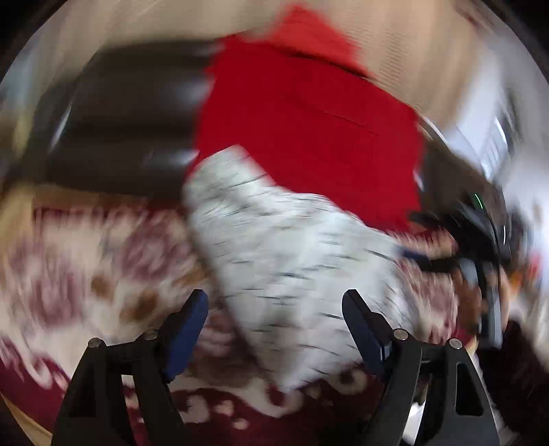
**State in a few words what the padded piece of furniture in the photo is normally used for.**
Sitting on

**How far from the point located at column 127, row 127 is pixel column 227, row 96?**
The distance is about 28.7 cm.

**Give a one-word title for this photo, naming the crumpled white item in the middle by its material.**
Cloth

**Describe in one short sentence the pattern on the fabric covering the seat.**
It has a floral pattern in dark red and cream.

